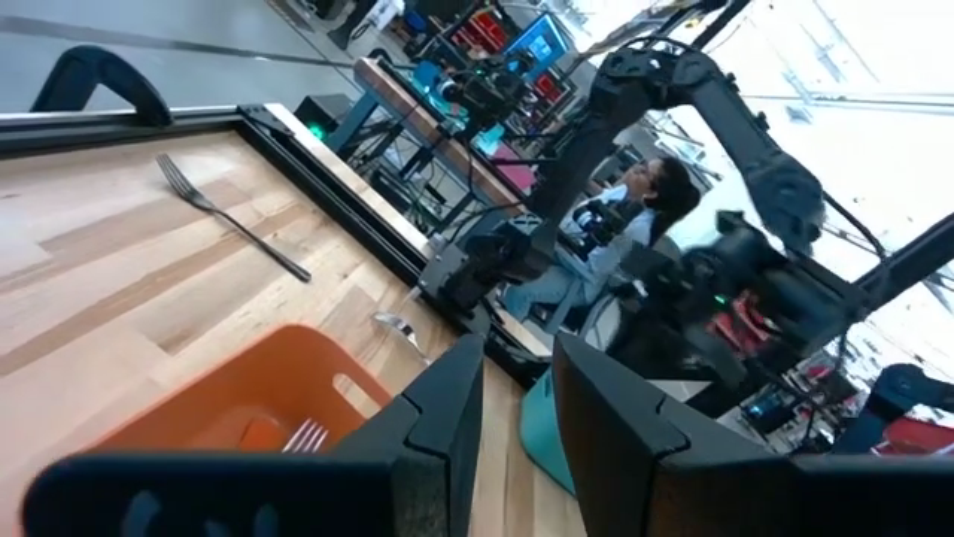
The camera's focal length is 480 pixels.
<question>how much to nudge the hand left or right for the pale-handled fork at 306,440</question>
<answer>Left: 13.2 cm</answer>
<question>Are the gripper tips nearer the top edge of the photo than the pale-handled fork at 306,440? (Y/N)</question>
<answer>Y</answer>
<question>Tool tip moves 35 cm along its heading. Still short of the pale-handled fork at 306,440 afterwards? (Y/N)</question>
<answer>N</answer>
